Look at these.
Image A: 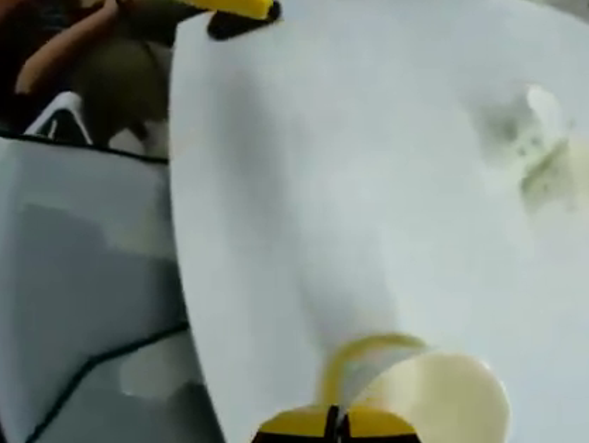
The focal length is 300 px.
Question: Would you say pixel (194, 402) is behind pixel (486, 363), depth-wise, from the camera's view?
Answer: Yes.

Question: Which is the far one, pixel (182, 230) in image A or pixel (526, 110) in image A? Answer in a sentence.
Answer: Pixel (182, 230) in image A is more distant.

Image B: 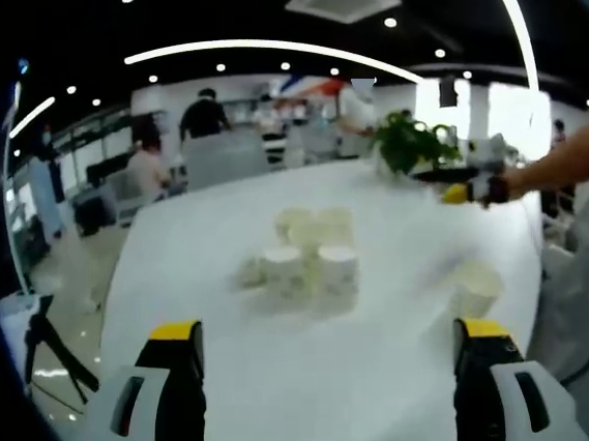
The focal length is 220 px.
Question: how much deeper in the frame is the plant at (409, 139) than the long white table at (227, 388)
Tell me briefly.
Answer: Just about 48.5 centimetres.

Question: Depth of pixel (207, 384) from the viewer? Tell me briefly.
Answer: Close to 19.0 centimetres.

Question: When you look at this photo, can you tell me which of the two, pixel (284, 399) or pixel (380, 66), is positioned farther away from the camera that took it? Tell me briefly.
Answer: pixel (380, 66)

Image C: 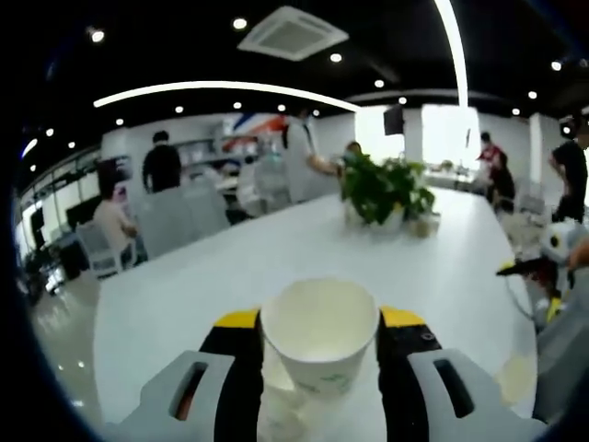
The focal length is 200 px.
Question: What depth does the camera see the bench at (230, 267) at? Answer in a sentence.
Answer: I'd say 57.4 centimetres.

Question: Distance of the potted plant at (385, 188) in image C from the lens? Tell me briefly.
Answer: Maybe 59.8 centimetres.

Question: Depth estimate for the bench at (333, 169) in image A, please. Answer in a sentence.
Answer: It's about 25.9 centimetres away.

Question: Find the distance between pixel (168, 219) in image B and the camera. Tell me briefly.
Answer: Maybe 68.8 centimetres.

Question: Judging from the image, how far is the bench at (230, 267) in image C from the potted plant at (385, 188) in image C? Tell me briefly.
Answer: Roughly 55.5 centimetres in a straight line.

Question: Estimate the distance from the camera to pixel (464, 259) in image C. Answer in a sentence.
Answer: That's 50.0 centimetres.

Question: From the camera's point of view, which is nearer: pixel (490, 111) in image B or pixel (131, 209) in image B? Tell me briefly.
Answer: Going with pixel (131, 209) in image B.

